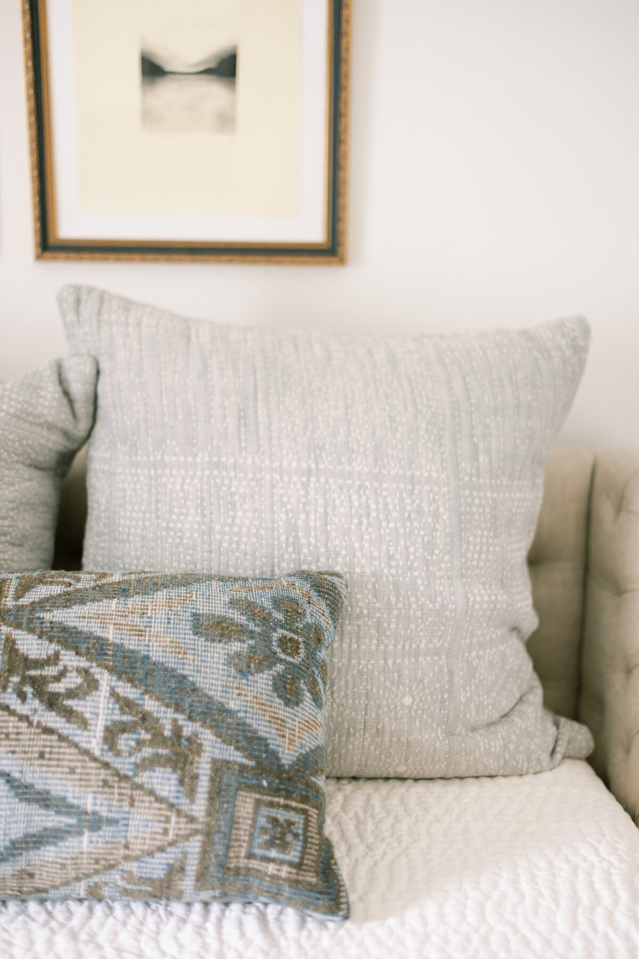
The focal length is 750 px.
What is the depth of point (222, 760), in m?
0.589
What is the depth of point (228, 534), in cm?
74.7
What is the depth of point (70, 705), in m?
0.595
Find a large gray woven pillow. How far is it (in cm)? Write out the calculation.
Location: (347, 505)
Edge pixels: (67, 287), (589, 736)
Size in pixels = √((589 − 67)² + (736 − 287)²) = 689 px
True size ≈ 70.0 cm
Distance from the camera = focal length × true size / size in pixels = 750 × 70.0 / 689 = 76.2 cm
